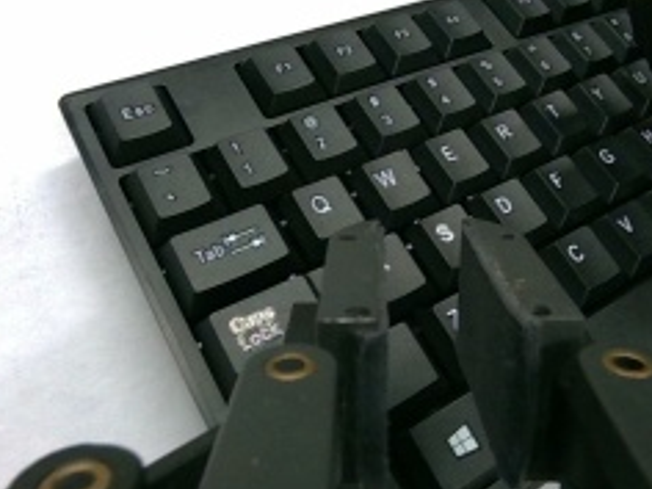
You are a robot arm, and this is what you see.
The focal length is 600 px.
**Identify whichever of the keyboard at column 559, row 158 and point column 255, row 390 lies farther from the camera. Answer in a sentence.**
Between the keyboard at column 559, row 158 and point column 255, row 390, the greater distance from the camera belongs to the keyboard at column 559, row 158.

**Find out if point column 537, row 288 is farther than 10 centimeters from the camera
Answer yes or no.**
no

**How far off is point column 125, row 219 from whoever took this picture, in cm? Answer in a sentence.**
Point column 125, row 219 has a depth from the camera of 13.4 centimeters.

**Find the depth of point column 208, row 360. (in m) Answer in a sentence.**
Point column 208, row 360 appears at a camera distance of 0.122 meters.

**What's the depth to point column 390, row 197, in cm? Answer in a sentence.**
Seen from the camera, point column 390, row 197 lies at a depth of 14.1 centimeters.

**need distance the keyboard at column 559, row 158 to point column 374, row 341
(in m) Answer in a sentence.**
Measured in 3D, the distance from the keyboard at column 559, row 158 to point column 374, row 341 is 0.106 meters.

